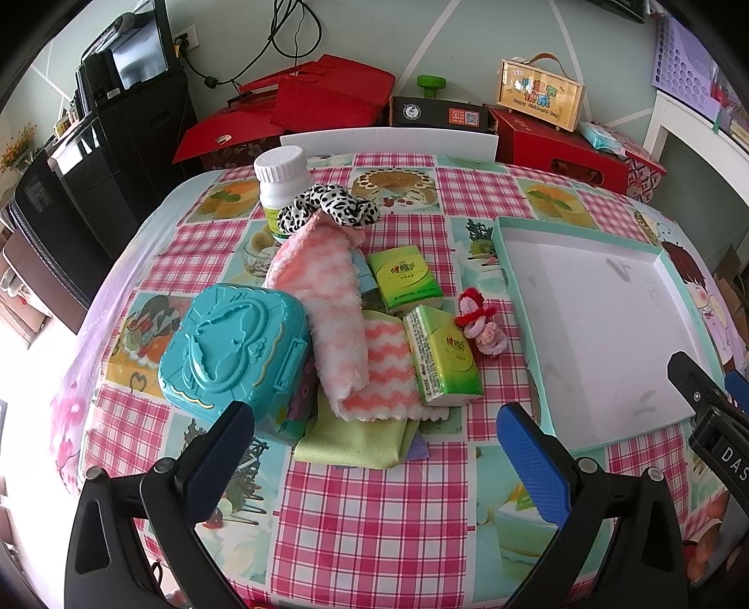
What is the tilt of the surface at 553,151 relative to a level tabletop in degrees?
65°

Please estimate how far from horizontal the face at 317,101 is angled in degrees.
84°

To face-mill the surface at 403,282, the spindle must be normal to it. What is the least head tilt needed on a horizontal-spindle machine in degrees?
86°

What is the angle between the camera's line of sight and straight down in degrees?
37°

